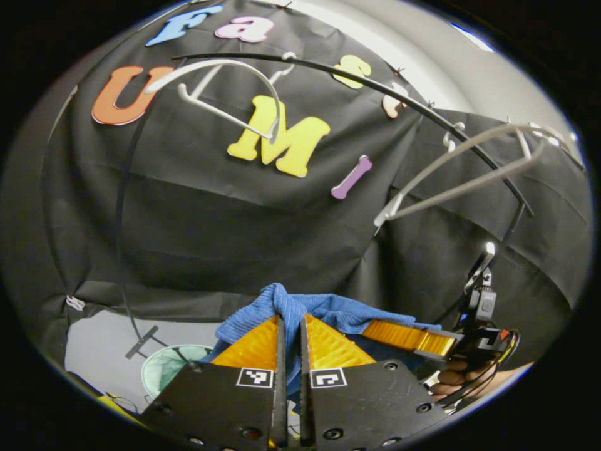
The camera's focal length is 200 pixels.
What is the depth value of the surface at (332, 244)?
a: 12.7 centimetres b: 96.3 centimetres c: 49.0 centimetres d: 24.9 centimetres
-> b
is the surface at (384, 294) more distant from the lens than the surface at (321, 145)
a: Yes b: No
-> a
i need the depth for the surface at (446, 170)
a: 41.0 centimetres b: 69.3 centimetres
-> b
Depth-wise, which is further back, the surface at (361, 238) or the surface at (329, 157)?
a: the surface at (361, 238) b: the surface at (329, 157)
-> a
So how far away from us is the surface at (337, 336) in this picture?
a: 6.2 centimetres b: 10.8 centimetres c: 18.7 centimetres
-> b
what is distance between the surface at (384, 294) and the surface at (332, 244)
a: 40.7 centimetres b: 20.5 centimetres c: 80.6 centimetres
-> a
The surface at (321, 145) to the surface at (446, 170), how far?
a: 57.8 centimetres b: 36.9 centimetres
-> a
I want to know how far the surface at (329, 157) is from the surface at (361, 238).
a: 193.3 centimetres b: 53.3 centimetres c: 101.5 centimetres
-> b
